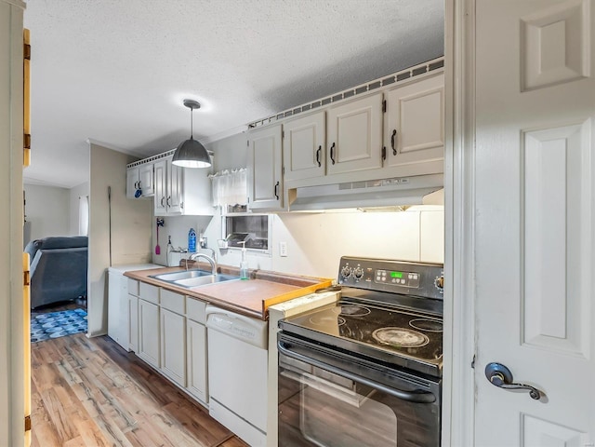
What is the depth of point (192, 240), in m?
3.18
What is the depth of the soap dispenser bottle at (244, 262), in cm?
255.9
